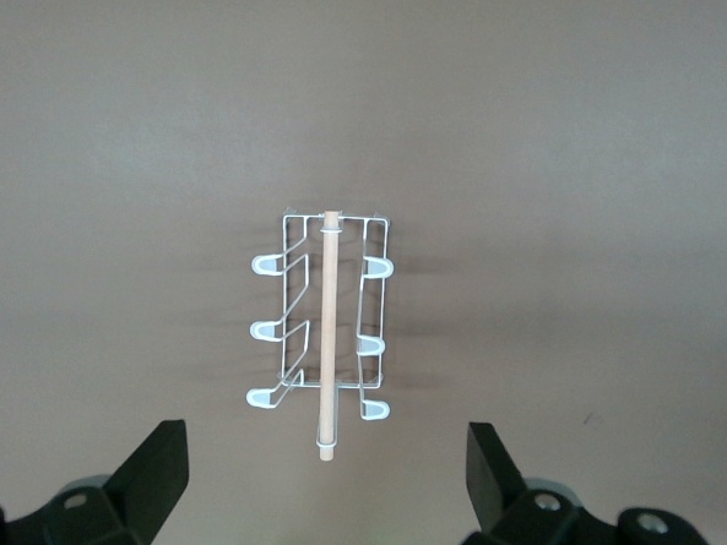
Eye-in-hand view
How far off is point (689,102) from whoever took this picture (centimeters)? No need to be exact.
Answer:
60
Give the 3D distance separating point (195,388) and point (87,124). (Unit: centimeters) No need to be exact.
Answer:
37
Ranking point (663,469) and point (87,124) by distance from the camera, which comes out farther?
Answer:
point (663,469)
